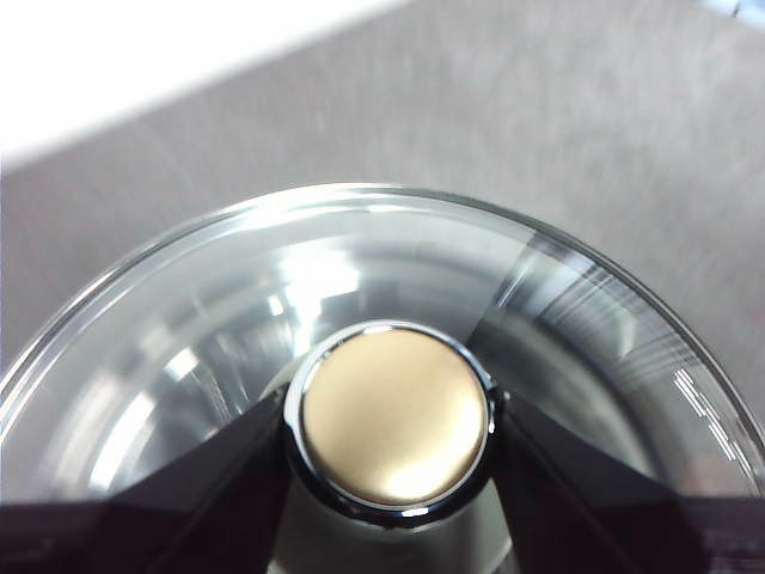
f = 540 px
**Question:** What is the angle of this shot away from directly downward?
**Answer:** ~37°

